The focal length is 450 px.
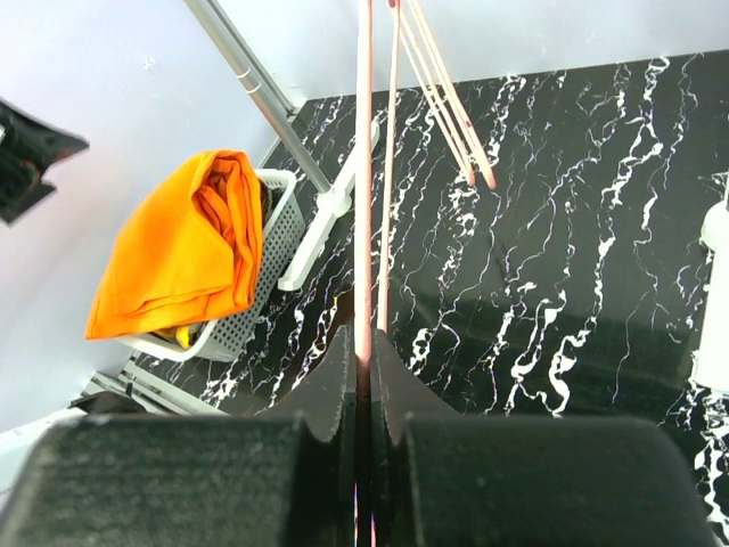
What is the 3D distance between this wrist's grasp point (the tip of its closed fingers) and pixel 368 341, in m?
0.026

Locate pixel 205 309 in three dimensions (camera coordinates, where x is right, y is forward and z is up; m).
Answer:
(-0.227, 0.617, -0.043)

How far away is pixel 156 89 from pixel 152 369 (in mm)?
540

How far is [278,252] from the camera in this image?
727 mm

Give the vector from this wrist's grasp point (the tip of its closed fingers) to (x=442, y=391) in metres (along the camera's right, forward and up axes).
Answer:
(0.089, 0.377, -0.114)

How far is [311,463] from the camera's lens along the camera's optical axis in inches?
1.71

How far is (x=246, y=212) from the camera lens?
643 mm

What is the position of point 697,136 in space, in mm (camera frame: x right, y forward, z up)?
(414, 556, 179)

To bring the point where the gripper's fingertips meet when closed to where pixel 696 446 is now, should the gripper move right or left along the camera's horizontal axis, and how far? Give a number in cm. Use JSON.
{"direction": "right", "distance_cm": 29.3}

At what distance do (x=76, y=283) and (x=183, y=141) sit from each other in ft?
1.151

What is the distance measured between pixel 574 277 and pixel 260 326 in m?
0.470

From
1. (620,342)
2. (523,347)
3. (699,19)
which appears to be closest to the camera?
(620,342)

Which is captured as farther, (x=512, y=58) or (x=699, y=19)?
(x=512, y=58)

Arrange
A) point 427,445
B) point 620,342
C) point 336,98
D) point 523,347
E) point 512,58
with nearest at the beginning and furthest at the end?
point 427,445 → point 620,342 → point 523,347 → point 512,58 → point 336,98

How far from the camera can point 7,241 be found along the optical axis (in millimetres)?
719

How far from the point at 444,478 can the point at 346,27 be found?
3.105 ft

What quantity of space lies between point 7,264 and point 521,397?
810 mm

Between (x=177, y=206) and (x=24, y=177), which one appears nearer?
(x=24, y=177)

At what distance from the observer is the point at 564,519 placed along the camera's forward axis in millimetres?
29

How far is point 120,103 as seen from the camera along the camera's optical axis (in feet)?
2.690

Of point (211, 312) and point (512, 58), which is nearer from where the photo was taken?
point (211, 312)

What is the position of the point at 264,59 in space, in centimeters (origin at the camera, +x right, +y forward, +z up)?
(-23.8, 101.1, 49.9)

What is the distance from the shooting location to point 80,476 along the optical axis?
0.031 m

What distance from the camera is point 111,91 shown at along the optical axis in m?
0.805

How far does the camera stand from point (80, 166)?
2.572 ft

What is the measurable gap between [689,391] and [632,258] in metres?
0.160

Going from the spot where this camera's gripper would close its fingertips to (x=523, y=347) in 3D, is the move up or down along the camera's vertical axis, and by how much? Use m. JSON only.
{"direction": "down", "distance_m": 0.059}
